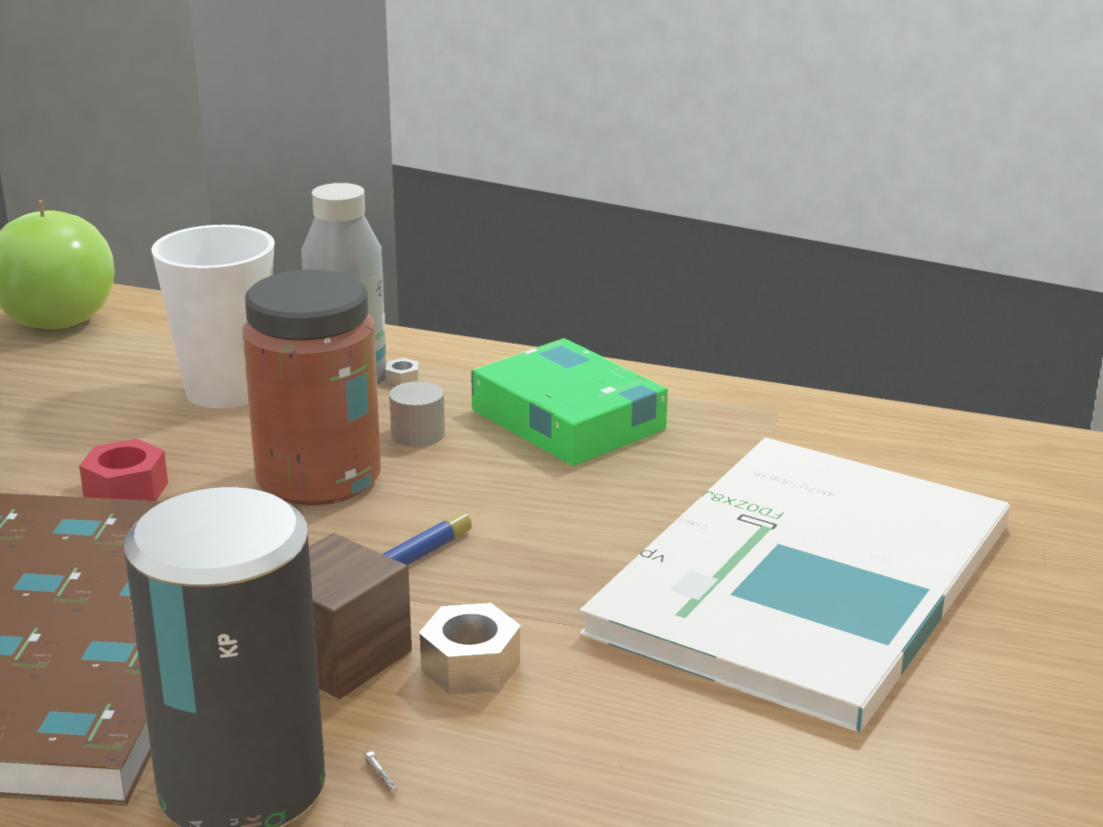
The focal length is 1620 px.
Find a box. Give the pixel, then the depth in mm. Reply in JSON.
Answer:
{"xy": [569, 401], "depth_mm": 900}

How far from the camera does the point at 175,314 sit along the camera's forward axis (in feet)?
3.03

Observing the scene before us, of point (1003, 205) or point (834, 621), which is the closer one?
point (834, 621)

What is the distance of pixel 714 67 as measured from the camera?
11.849 ft

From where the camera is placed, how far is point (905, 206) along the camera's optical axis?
11.570 feet

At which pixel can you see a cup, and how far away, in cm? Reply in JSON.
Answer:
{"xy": [211, 305], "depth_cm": 91.2}

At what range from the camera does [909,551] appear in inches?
30.85

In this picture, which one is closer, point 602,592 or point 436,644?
point 436,644

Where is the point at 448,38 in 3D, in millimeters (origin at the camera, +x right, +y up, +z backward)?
(-250, 908, -3913)

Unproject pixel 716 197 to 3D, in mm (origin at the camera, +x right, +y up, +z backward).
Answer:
(381, 500, -3737)

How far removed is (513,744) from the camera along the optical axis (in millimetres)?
672

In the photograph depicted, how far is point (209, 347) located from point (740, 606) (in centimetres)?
36.1

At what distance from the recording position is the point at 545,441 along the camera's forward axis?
900mm

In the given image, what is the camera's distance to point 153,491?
0.84 meters

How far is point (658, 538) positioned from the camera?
2.605 feet

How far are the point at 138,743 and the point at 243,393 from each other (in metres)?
0.33

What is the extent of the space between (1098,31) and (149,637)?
3.00m

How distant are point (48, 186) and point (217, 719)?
168.8 centimetres

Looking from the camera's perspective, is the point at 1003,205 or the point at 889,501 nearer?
the point at 889,501
